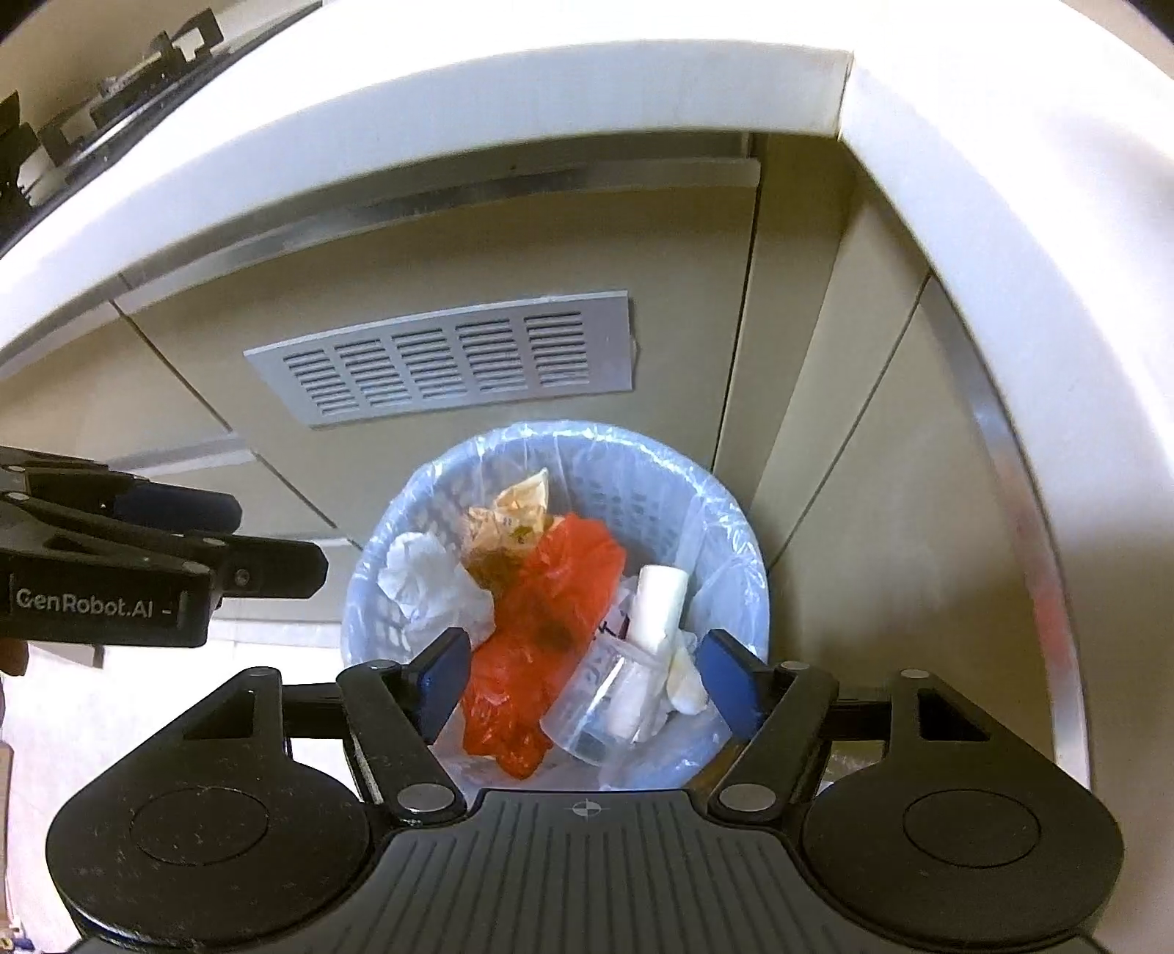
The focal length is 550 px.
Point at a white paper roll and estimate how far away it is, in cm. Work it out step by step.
Pixel: (656, 601)
Endpoints: (647, 652), (666, 566)
Span in pixels = sqrt((666 - 647)^2 + (652 - 566)^2) = 88 px
Physical span ≈ 5.5 cm
Depth = focal length * physical span / span in pixels = 550 * 5.5 / 88 = 34.4 cm
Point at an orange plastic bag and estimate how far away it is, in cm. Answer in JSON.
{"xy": [543, 630], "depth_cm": 31.3}
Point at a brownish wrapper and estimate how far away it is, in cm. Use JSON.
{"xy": [513, 521], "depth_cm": 34.9}
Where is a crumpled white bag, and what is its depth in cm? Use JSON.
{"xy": [434, 579], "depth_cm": 32.2}
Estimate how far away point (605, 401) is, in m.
0.342
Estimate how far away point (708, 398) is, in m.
0.340
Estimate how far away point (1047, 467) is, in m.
0.086
